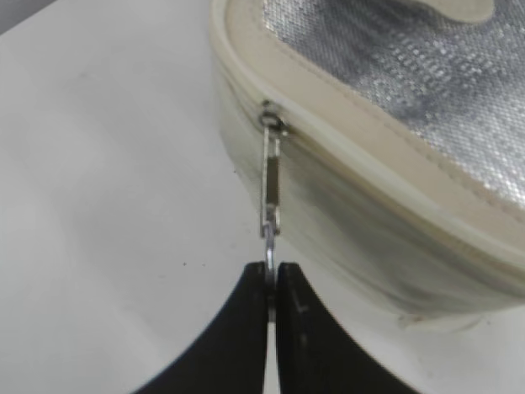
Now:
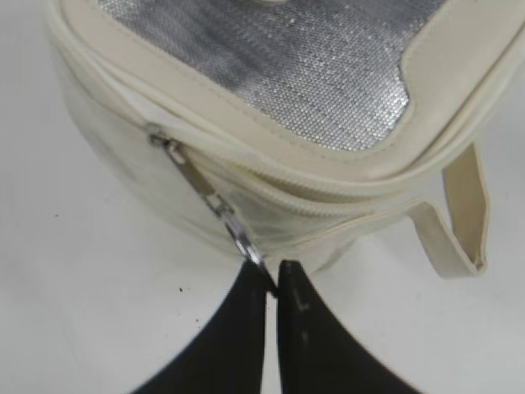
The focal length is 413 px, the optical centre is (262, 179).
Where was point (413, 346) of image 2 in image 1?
out of view
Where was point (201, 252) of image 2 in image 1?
[343, 314]
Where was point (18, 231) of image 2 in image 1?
[149, 287]
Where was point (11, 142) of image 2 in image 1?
[133, 190]
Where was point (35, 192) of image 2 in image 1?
[163, 244]
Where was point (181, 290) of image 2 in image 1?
hidden
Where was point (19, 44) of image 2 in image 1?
[130, 84]
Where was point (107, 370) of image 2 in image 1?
out of view
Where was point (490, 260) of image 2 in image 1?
out of view
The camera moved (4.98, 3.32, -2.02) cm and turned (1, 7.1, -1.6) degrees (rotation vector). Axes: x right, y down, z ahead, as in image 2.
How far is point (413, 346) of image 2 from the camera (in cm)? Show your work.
Same point in image 1: out of view, so can't triangulate
Depth ≈ 22.5 cm
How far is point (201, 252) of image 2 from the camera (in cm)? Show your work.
Same point in image 1: (343, 314)
Lens distortion: small
Corrected for the turn = (343, 314) rotated by (-1, -7.1, 1.6) degrees = (287, 321)
Shift in x = 287 − 201 = 86 px
Pixels from centre = 287 − 262 = 25 px
Depth = (focal length × move right − pixels from centre × move ahead) ÷ shift = (413 × 4.98 − 25 × (-2.02)) ÷ 86 = (2056.74 − (-50.5)) ÷ 86 = 2107.24 ÷ 86 = 24.5 cm
